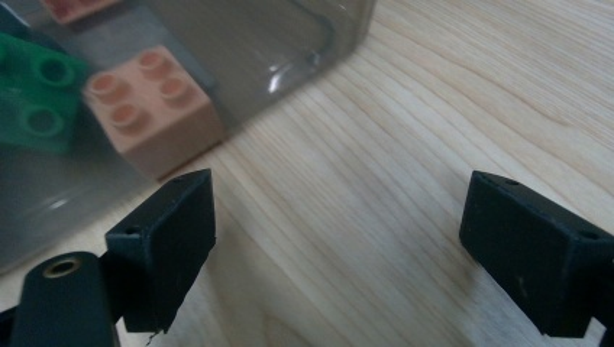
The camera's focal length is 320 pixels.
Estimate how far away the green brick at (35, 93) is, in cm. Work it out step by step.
Actual size ≈ 3.2 cm
Edges: (26, 146), (44, 48)
Size in pixels = √((44 − 26)² + (146 − 48)²) = 100 px
Depth = focal length × actual size / size in pixels = 320 × 3.2 / 100 = 10.2 cm
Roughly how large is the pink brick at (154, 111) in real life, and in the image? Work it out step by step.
Actual size ≈ 4.1 cm
Edges: (124, 62), (185, 160)
Size in pixels = √((185 − 124)² + (160 − 62)²) = 115 px
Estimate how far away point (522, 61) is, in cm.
13.7
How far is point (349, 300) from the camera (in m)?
0.094
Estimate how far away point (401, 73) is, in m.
0.136
